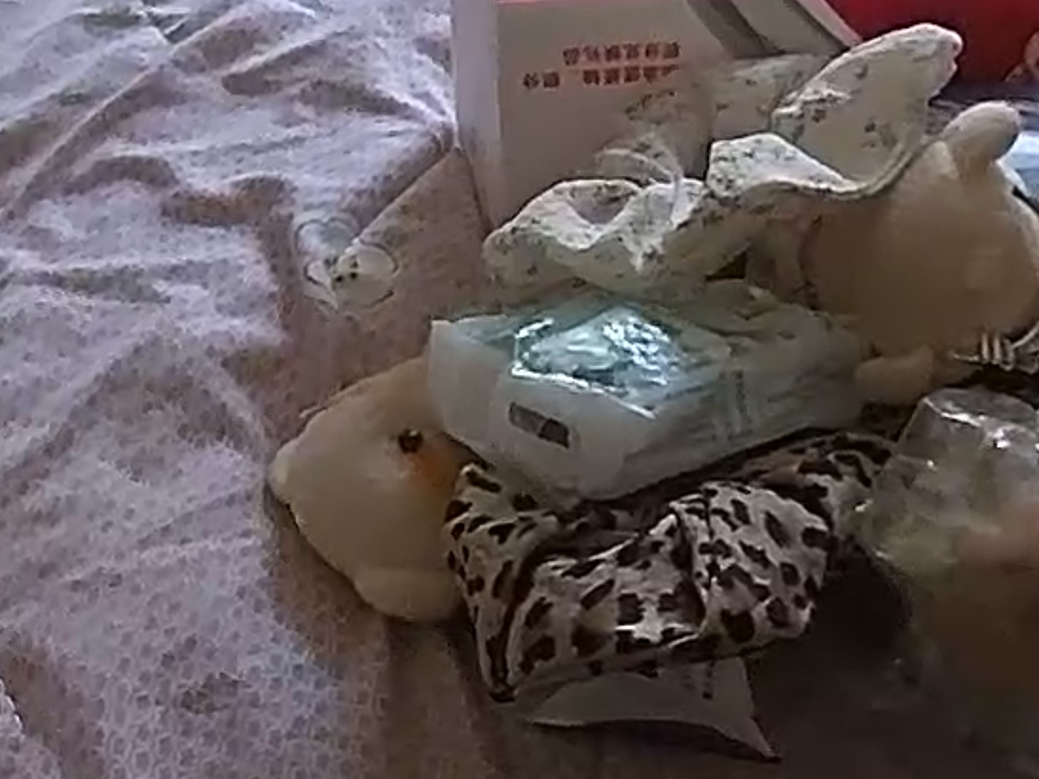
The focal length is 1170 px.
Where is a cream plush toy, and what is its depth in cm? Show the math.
Location: (368, 474)
Edge pixels: (334, 398), (441, 620)
Apparent size = √((441 - 334)² + (620 - 398)²) = 246 px
Physical size ≈ 5.4 cm
Distance from the camera = focal length · physical size / apparent size = 1170 · 5.4 / 246 = 25.7 cm
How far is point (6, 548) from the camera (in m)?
0.244
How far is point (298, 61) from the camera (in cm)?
35.5
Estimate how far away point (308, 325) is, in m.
0.285
